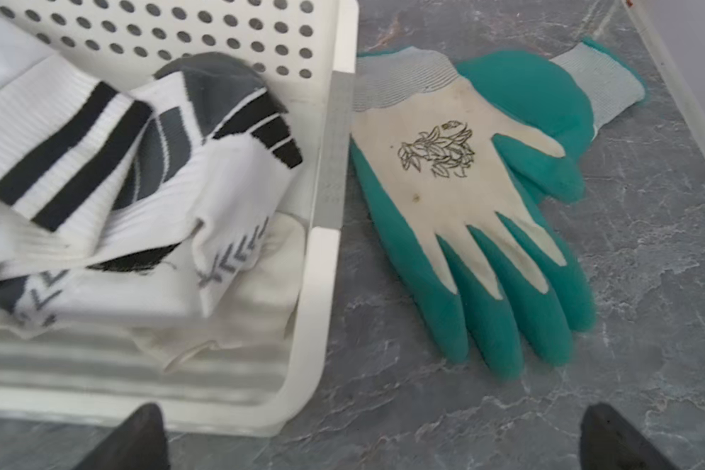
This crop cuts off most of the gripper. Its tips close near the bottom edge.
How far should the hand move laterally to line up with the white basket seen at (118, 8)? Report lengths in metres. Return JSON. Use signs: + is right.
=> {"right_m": -0.15}
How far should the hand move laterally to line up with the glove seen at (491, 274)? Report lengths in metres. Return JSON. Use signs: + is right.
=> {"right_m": 0.06}
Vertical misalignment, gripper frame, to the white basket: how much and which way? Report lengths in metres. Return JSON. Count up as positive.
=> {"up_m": 0.04}
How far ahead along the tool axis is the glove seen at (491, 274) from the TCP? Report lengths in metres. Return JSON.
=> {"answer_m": 0.13}
